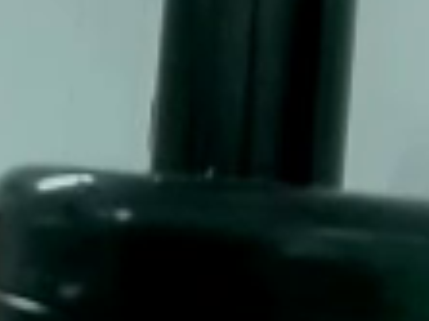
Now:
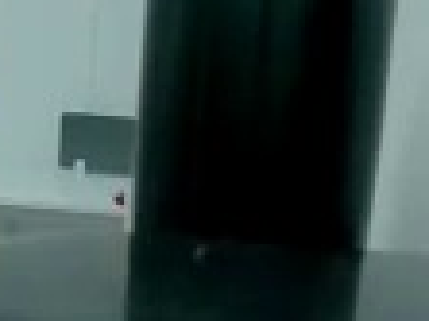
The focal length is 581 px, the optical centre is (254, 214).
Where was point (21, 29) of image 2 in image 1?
out of view
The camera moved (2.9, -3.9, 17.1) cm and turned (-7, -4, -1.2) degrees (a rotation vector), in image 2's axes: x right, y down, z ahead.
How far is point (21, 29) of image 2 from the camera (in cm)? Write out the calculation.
Match in image 1: out of view, so can't triangulate
Depth ≈ 239.0 cm
